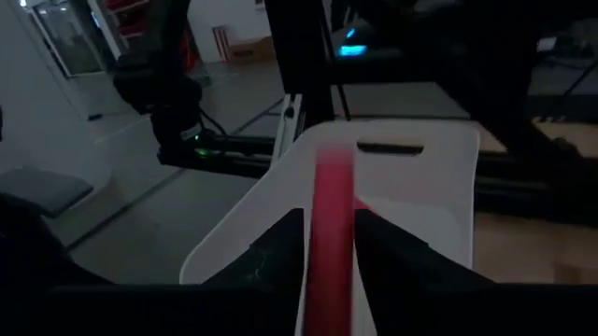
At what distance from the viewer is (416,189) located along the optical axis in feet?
0.84

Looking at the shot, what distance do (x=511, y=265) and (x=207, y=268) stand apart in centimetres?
20.0

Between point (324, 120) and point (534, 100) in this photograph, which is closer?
point (324, 120)

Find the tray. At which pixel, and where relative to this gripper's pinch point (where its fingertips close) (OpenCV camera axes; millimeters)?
(421, 187), offset (89, -4, 142)

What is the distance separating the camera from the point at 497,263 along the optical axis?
8.28 inches

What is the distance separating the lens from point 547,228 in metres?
0.23

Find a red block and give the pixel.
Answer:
[333,224]

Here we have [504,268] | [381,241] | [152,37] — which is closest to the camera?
[381,241]

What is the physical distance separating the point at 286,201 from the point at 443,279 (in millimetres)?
166

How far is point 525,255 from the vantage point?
212 millimetres

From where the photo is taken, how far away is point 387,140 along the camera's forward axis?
0.832 ft

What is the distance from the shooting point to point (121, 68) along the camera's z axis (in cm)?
39.2

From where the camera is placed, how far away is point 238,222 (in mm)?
184

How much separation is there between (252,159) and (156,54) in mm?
183

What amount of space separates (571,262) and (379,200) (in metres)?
0.14

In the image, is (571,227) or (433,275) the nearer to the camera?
(433,275)

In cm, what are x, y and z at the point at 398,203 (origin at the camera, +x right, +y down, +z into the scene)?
(8.5, 3.0, 26.7)

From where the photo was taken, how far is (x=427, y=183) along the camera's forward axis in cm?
24.7

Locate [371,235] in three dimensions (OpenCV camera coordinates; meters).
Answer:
(0.019, 0.019, 0.085)
